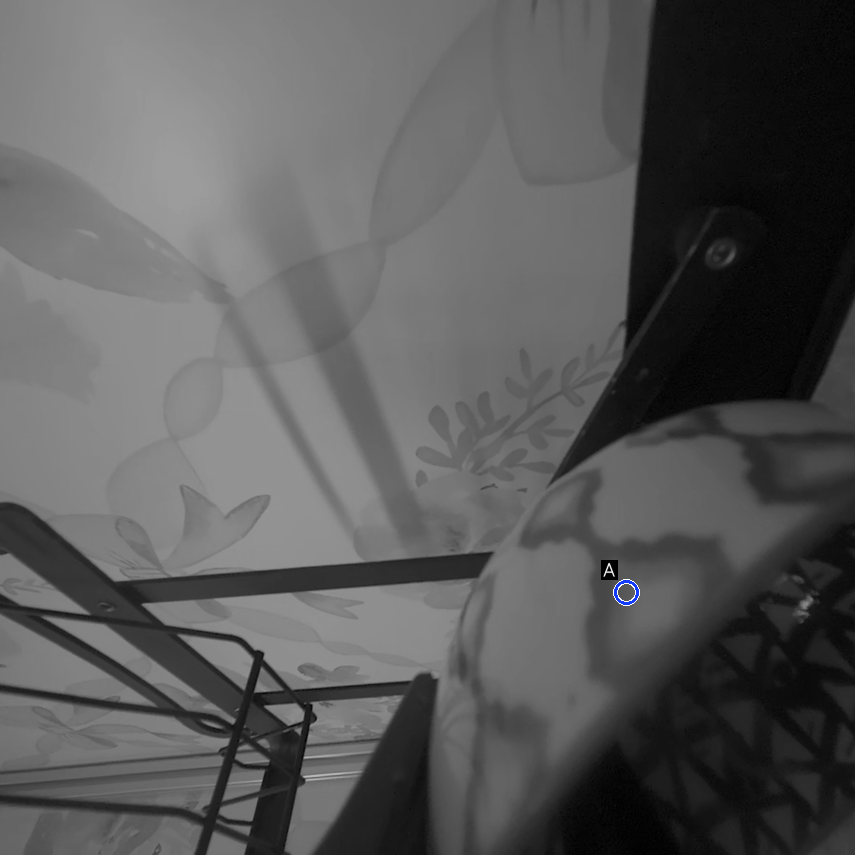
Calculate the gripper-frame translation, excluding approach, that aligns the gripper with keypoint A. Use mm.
right 17 mm / up 45 mm
